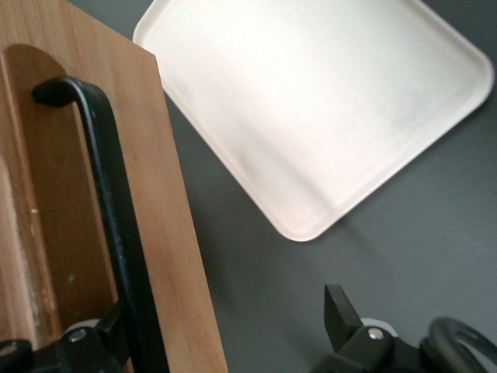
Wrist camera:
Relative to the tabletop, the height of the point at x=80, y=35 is 22.3 centimeters.
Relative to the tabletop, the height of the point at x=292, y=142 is 0.0 centimeters.
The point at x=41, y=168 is 26.2 centimeters above the tabletop.
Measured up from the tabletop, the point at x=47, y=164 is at 25.9 centimeters.
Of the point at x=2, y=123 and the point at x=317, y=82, the point at x=2, y=123 is higher.
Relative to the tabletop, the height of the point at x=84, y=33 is 21.9 centimeters.
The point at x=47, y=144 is 25.7 centimeters above the tabletop.
